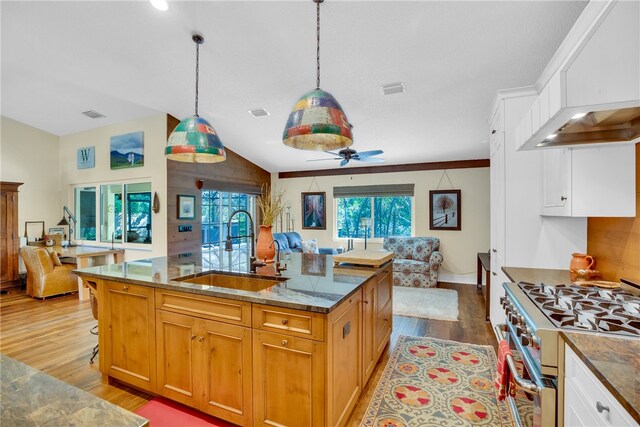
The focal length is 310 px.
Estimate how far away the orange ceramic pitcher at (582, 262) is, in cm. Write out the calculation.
Opposite edges: (570, 262), (595, 262)
Physical size ≈ 18.0 cm
Apparent size = 595 - 570 = 25 px
Depth = focal length · physical size / apparent size = 310 · 18.0 / 25 = 223.2 cm
